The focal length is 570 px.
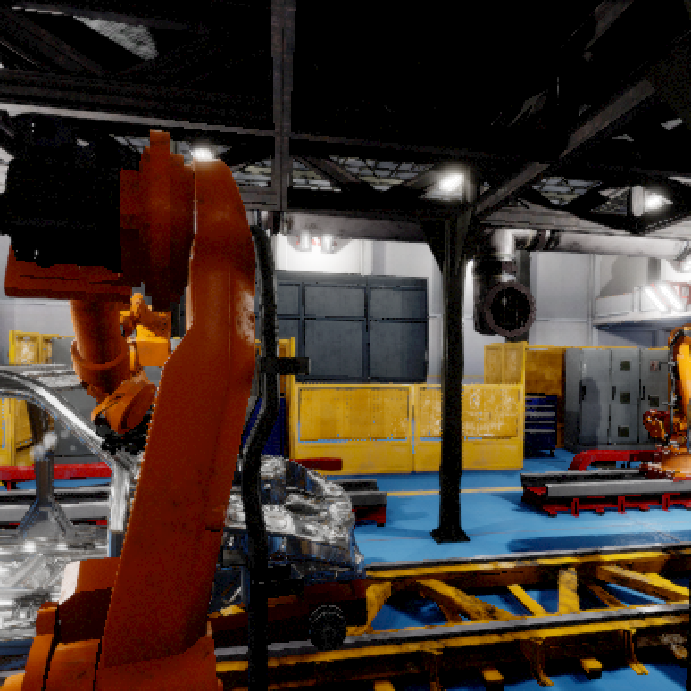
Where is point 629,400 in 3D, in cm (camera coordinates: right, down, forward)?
(598, 117, 1128)

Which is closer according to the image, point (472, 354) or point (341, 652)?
point (341, 652)

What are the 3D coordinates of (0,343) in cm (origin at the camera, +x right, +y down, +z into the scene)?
(-1431, 6, 2628)

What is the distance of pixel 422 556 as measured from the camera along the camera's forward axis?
17.8ft

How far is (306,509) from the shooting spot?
4407 millimetres

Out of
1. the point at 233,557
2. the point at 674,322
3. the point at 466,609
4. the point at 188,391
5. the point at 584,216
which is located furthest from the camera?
the point at 674,322

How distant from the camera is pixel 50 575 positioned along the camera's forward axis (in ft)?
14.1

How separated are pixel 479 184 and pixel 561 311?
82.0 feet

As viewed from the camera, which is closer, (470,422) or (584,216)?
(584,216)

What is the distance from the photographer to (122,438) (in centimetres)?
295

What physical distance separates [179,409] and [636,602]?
14.5 feet

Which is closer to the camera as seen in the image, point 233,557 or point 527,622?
point 233,557

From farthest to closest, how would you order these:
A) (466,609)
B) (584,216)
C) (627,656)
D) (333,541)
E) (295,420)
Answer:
(295,420)
(584,216)
(466,609)
(627,656)
(333,541)

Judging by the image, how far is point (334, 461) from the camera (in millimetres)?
7302

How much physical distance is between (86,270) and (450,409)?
4.86 metres

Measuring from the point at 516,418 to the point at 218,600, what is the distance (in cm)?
774

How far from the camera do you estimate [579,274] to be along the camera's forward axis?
29160 millimetres

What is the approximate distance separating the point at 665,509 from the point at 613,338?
81.5 feet

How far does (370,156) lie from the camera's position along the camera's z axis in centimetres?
599

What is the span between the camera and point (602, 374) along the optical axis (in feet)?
36.9

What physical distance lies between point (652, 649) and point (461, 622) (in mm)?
1294

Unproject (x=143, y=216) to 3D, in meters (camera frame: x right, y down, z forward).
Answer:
(-0.40, -0.26, 1.26)

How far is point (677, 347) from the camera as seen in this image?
6.94 m
